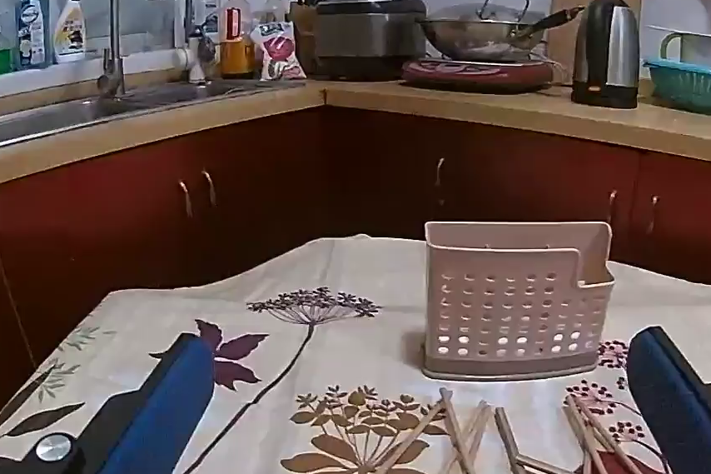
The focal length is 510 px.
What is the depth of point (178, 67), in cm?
134.5
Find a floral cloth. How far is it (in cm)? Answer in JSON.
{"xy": [315, 335], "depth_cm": 55.1}
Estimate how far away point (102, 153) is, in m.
0.716
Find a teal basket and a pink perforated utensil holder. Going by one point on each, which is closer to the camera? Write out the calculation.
Teal basket: at (694, 87), depth ~ 99.1 cm
Pink perforated utensil holder: at (519, 294), depth ~ 45.4 cm
Compare the depths: 45.4 < 99.1
Closer to the camera: pink perforated utensil holder
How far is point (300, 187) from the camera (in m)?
1.177
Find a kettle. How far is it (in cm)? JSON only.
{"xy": [606, 64], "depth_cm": 96.2}
